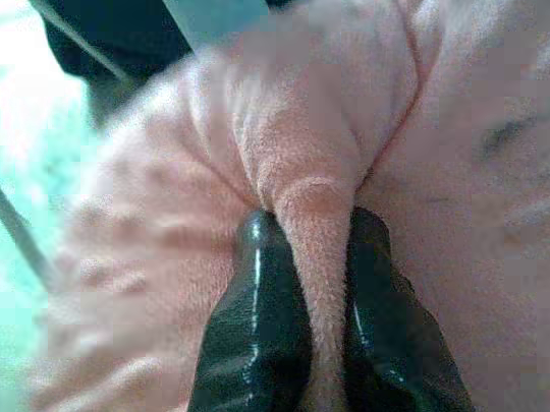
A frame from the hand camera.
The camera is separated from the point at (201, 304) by 92 millimeters.
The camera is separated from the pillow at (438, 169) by 99 millimeters.
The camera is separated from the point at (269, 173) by 80 millimeters.
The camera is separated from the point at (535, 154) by 92 millimeters.
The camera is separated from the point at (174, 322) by 91 millimeters.
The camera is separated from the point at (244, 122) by 98 millimeters.
